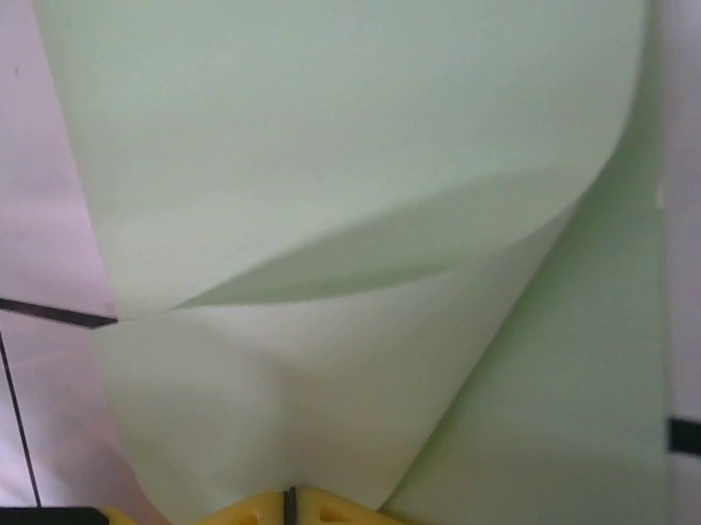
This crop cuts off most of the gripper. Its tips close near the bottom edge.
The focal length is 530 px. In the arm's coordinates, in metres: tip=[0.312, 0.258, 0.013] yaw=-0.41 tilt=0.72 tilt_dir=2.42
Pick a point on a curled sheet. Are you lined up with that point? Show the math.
Curled sheet: pixel (331, 187)
Spot straight below the gripper: (300, 512)
Offset right in the picture ≈ 0.008 m
Offset up in the picture ≈ 0.057 m
Picture right, in the arm's axes = (cos(yaw), sin(yaw)) = (cos(-0.41), sin(-0.41)) = (0.917, -0.399)
Picture up, in the arm's axes = (-sin(yaw), cos(yaw)) = (0.399, 0.917)
Move = offset right · picture right + offset up · picture up = 0.008 · (0.917, -0.399) + 0.057 · (0.399, 0.917) = (0.030, 0.049) m
Goal = tip + move = (0.312, 0.258) + (0.030, 0.049) = (0.342, 0.307) m
Distance to move = √(0.030² + 0.049²) = 0.057 m
Lined up (within 0.02 m)? 0.057 ≥ 0.02, so no
